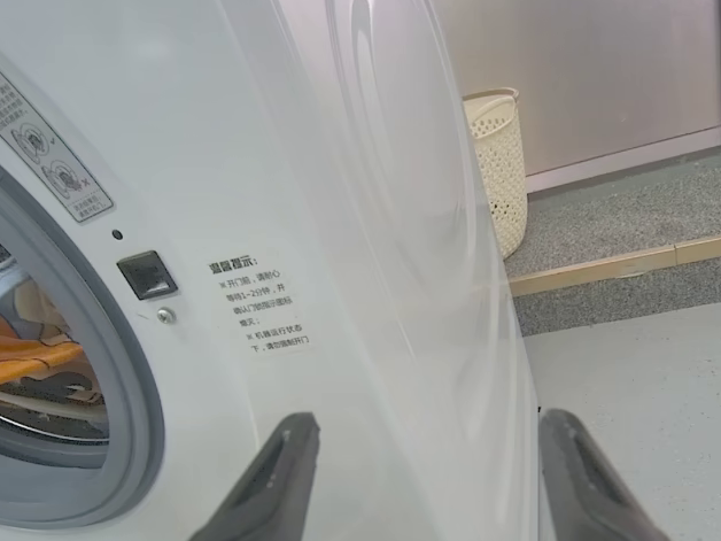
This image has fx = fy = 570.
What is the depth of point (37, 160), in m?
0.250
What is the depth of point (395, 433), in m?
0.291
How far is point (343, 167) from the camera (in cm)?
26.5
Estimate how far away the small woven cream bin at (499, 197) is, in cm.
93.5
